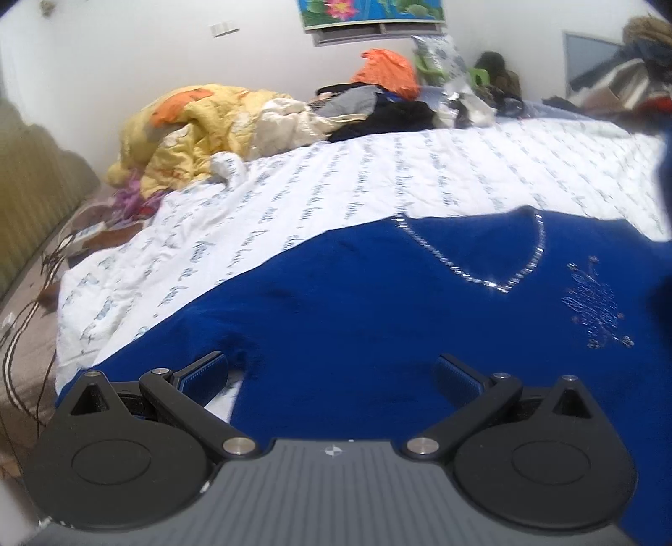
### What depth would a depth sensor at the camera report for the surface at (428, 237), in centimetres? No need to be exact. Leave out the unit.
29

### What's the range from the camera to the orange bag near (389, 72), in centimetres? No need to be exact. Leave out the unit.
125

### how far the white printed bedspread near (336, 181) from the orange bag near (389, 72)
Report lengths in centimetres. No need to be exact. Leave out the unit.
121

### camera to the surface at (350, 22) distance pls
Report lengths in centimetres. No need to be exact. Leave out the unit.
166

